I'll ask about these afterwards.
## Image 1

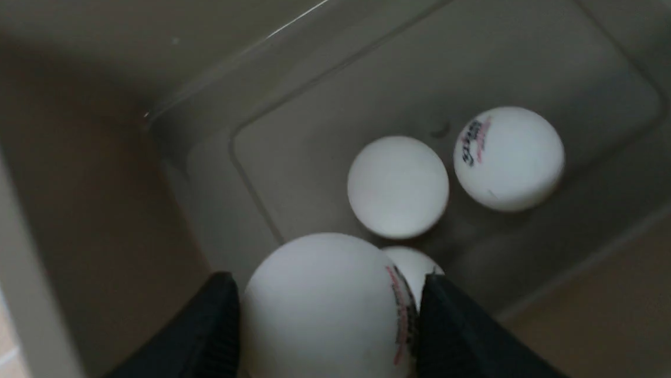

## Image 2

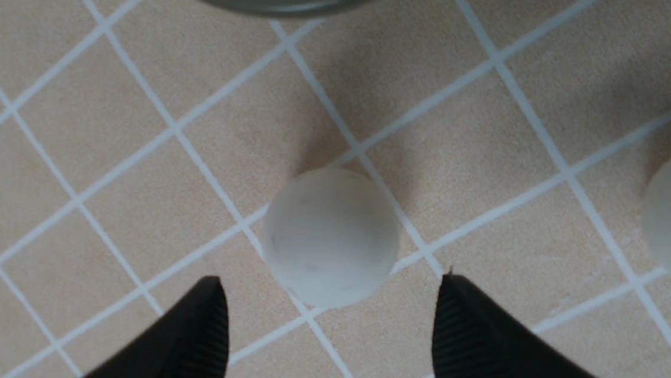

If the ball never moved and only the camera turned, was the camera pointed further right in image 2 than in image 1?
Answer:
yes
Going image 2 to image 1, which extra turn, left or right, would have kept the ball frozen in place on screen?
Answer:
right
